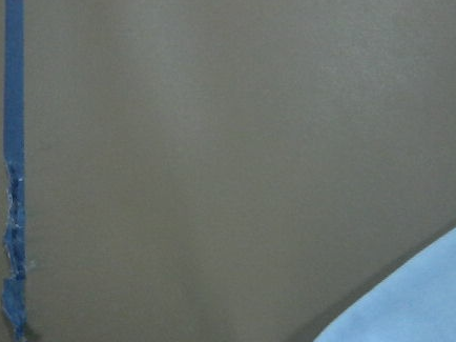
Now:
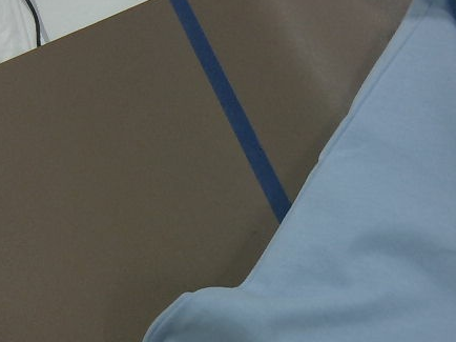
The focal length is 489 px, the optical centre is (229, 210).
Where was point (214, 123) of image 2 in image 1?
out of view
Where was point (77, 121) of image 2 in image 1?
out of view
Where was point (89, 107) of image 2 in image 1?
out of view
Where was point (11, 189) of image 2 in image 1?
out of view
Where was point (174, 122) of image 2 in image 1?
out of view
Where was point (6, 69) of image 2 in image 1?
out of view
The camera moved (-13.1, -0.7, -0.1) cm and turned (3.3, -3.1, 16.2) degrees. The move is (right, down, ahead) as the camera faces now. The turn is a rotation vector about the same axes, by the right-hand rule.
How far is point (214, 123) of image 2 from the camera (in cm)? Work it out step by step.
Match in image 1: out of view, so can't triangulate
Depth by eye ≈ 28.2 cm
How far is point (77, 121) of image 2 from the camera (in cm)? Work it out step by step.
Match in image 1: out of view, so can't triangulate
Depth by eye ≈ 29.6 cm
